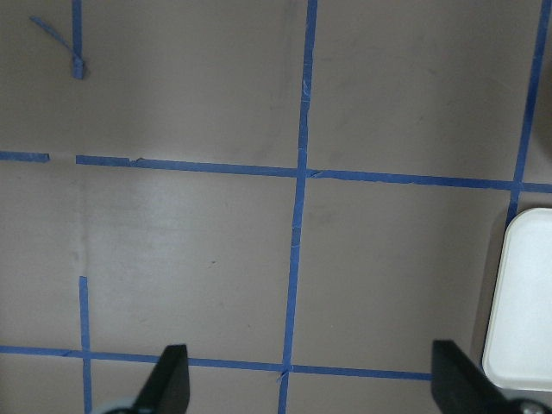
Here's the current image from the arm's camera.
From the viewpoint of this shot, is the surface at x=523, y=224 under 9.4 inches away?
No
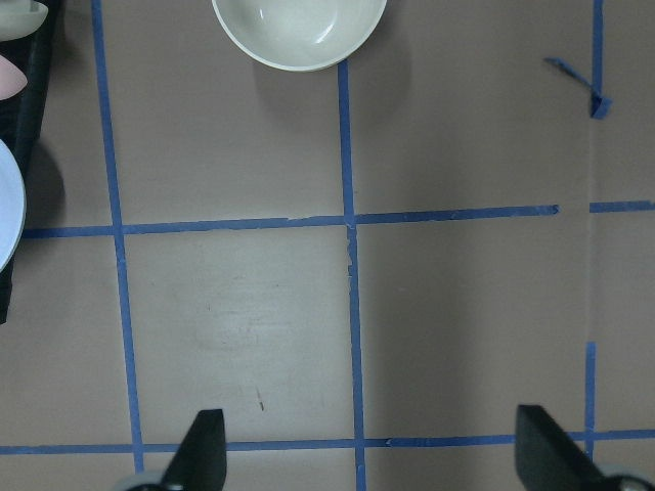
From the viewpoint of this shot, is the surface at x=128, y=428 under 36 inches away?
Yes
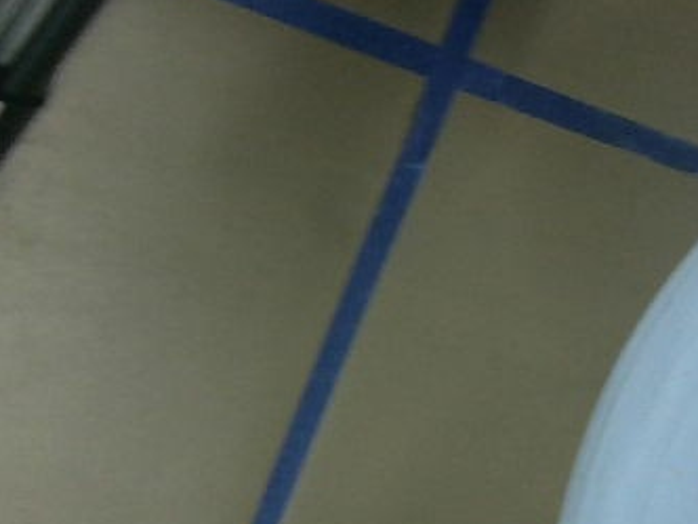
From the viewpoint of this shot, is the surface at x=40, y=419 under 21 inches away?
Yes
